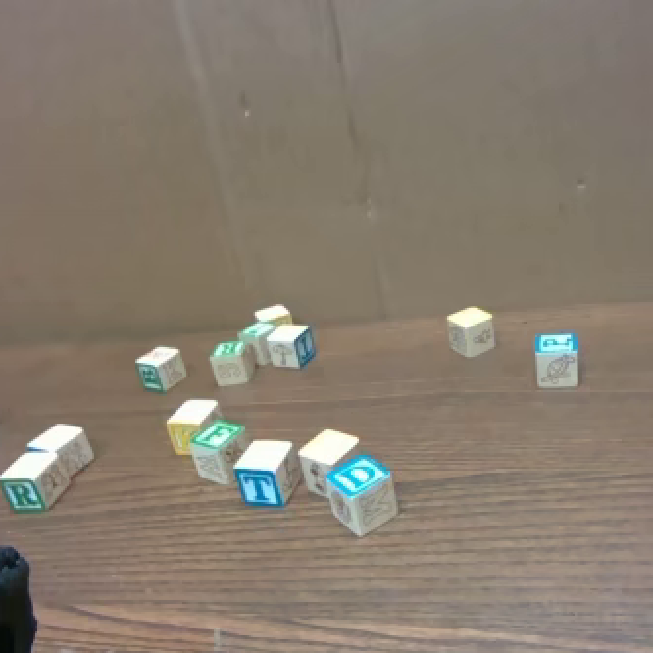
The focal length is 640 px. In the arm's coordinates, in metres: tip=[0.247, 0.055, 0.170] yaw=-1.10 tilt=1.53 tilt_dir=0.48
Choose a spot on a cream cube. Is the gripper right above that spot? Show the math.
Cream cube: pixel (334, 444)
Where the gripper would land: below the picture
Gap right in the picture ≈ -0.049 m
Gap up in the picture ≈ 0.268 m
Picture right, in the arm's axes = (cos(yaw), sin(yaw)) = (cos(-1.10), sin(-1.10)) = (0.454, -0.891)
Picture up, in the arm's axes = (-sin(yaw), cos(yaw)) = (0.891, 0.454)
Move = gap right · picture right + gap up · picture up = -0.049 · (0.454, -0.891) + 0.268 · (0.891, 0.454) = (0.217, 0.165) m
Goal = tip + move = (0.247, 0.055) + (0.217, 0.165) = (0.464, 0.220) m
Length of the move = √(0.217² + 0.165²) = 0.273 m
Lined up (within 0.02 m)? 0.273 ≥ 0.02, so no
